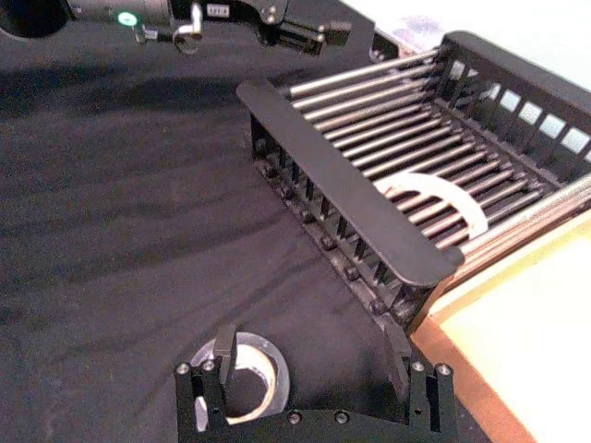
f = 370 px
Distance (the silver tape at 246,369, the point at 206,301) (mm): 59
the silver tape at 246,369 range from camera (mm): 234
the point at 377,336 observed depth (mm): 250
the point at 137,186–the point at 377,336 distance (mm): 250
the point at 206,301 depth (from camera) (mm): 264
